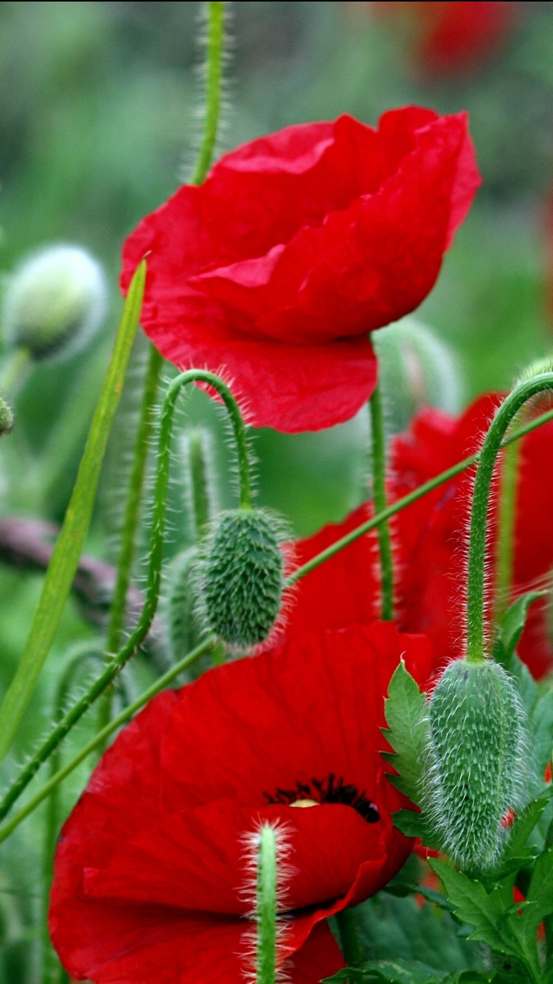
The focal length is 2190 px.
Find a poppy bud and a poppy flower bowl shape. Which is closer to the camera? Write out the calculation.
Poppy bud: at (475, 759), depth ≈ 28.6 cm
Poppy flower bowl shape: at (304, 257), depth ≈ 32.5 cm
Comparison: 28.6 < 32.5
Answer: poppy bud
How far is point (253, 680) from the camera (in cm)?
30.7
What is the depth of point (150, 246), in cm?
34.4
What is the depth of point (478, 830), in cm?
28.6
